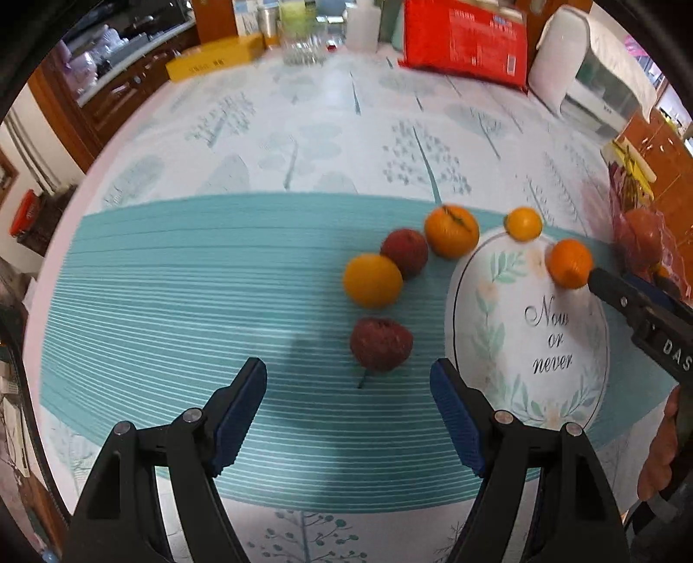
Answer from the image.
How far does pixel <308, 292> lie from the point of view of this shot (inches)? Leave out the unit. 6.8
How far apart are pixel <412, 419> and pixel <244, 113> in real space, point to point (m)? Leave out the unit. 0.349
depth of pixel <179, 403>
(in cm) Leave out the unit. 14.0
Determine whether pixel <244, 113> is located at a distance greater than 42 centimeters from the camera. no
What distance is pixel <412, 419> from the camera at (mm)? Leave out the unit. 145
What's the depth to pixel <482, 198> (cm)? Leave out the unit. 21.1
